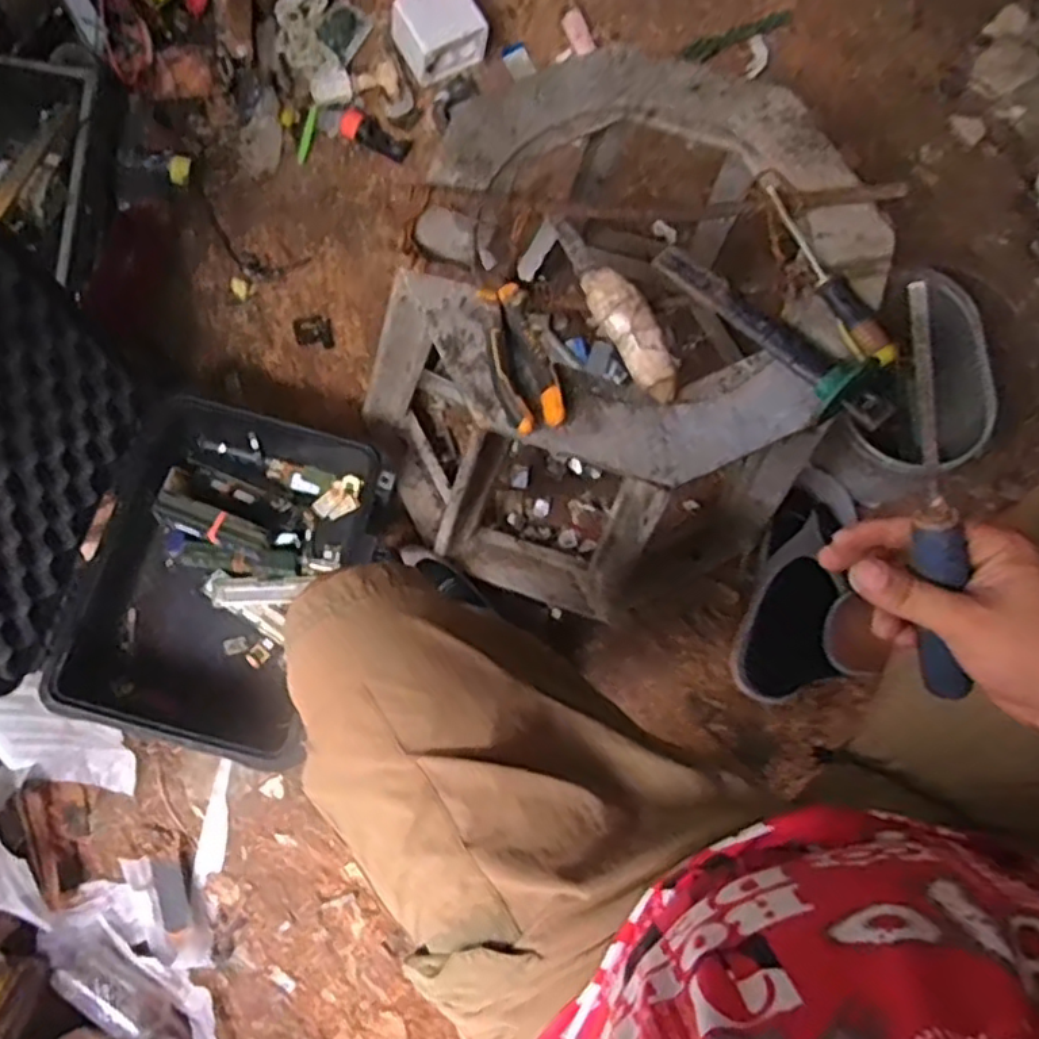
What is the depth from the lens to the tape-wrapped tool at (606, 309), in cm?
65.0
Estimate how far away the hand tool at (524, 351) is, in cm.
62.0
